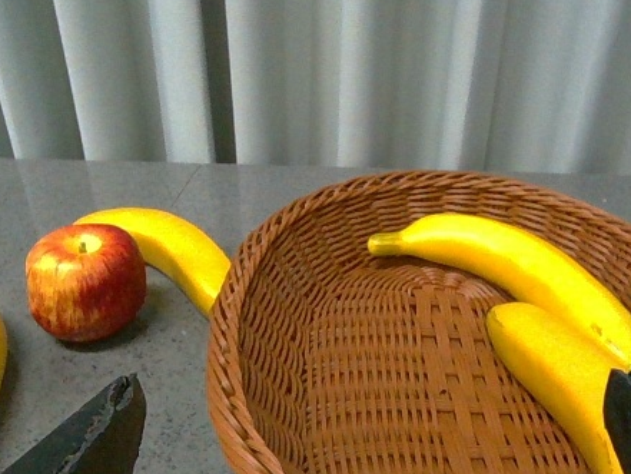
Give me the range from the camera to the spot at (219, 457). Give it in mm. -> About 277mm
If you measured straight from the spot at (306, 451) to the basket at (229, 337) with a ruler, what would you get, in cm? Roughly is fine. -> About 7cm
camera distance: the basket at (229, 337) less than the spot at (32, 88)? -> Yes
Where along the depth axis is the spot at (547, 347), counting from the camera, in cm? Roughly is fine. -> About 28cm
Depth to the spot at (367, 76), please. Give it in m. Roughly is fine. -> About 0.61m
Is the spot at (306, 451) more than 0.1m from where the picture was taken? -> Yes
